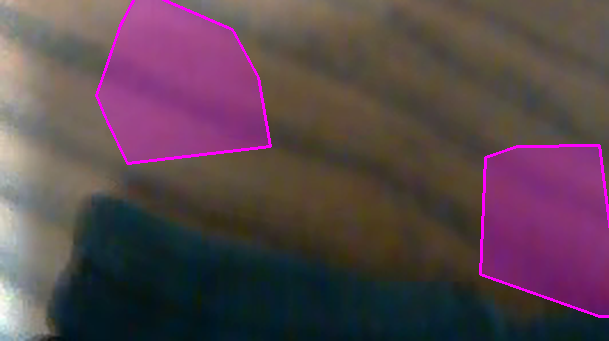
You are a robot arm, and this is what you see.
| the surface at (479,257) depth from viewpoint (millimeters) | 101 |
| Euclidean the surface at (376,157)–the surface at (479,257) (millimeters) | 20 |
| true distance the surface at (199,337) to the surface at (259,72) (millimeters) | 35 |
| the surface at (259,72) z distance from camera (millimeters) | 99 |
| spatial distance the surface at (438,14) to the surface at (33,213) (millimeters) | 61 |
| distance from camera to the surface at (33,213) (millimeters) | 103 |
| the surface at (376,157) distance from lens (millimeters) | 100 |
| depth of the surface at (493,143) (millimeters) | 99 |
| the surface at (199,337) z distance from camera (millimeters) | 99 |
